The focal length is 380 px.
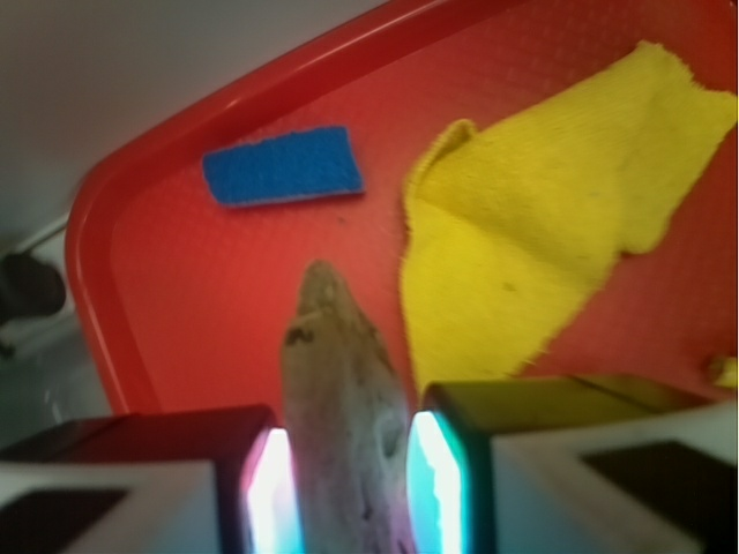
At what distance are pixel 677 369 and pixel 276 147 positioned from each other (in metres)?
0.19

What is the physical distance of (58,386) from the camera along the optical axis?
0.659 feet

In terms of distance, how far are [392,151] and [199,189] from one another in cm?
9.2

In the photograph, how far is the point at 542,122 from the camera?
0.13 metres

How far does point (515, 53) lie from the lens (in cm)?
15.1

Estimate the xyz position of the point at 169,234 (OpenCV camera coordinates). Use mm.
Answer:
(-89, -23, 183)

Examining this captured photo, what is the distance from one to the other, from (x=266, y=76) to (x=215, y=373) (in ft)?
0.46

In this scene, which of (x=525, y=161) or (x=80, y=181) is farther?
(x=80, y=181)

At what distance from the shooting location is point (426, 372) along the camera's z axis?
0.542ft

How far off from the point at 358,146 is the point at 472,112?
5.0 centimetres

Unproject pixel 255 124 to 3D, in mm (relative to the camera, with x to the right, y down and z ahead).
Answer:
(-43, -72, 170)

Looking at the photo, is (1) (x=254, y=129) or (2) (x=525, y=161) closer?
(2) (x=525, y=161)

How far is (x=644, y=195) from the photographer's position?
0.463 ft

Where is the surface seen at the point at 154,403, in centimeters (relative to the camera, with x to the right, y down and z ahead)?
(-10.0, 6.1, 18.9)

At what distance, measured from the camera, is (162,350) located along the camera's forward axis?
18.9 centimetres

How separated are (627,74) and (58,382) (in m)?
0.30

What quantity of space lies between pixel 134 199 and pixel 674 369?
0.848 feet

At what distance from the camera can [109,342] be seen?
0.18 meters

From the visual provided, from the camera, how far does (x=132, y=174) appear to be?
0.18m

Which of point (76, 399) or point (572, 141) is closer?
point (572, 141)

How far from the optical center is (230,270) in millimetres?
179
